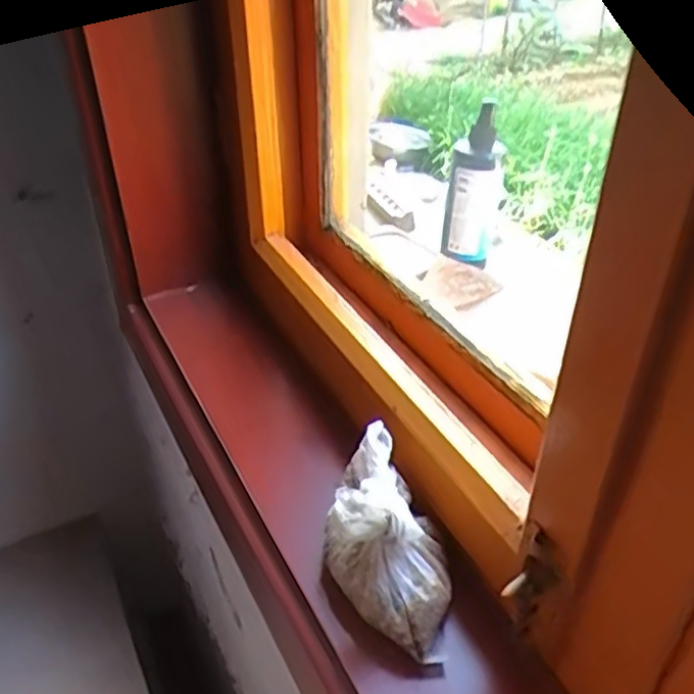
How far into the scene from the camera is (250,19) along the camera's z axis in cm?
52.1

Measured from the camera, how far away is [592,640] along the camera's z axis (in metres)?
0.332

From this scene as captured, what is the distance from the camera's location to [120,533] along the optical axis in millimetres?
1099

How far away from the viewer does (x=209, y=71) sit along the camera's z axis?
582mm

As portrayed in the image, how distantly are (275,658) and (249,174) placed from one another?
0.443m

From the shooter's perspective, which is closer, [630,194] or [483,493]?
[630,194]

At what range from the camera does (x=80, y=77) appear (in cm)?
52.4

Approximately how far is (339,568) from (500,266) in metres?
0.459

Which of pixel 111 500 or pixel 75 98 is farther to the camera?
pixel 111 500

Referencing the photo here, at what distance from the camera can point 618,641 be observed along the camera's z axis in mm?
316

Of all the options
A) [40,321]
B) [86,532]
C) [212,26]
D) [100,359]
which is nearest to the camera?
[212,26]

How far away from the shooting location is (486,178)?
2.339 feet

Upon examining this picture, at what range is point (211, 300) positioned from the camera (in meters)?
0.679

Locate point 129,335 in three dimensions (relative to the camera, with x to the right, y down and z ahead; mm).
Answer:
(-207, -11, 667)

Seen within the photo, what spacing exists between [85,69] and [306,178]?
0.202m

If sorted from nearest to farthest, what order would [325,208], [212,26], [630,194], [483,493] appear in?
[630,194], [483,493], [212,26], [325,208]

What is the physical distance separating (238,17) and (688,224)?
0.411m

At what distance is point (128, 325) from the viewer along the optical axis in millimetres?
668

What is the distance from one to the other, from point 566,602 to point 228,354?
1.271ft

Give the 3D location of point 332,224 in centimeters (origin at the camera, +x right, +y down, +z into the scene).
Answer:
(-1.3, -11.1, 63.5)

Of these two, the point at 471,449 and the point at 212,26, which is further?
the point at 212,26

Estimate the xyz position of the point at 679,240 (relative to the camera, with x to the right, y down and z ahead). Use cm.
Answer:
(10.5, -3.4, 22.2)

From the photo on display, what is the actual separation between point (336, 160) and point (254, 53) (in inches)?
4.42
